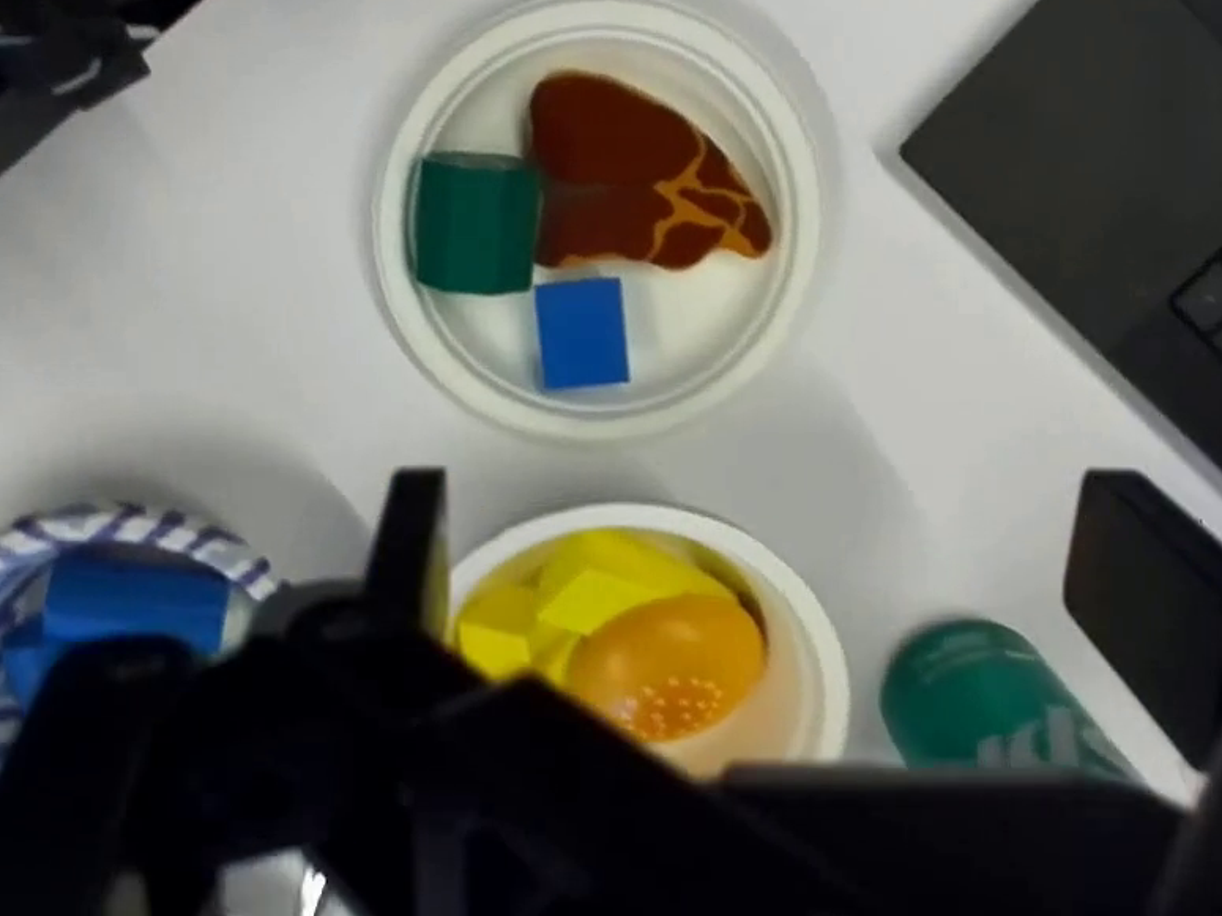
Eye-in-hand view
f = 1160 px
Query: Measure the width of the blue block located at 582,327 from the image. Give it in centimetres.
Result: 3 centimetres
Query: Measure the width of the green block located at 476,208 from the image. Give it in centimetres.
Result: 4 centimetres
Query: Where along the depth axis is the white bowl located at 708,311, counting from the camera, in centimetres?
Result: 42 centimetres
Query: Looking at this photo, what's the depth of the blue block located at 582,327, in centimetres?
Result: 40 centimetres
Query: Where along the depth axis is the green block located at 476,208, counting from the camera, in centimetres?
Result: 38 centimetres
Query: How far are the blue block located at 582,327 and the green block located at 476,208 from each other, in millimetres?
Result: 57 millimetres
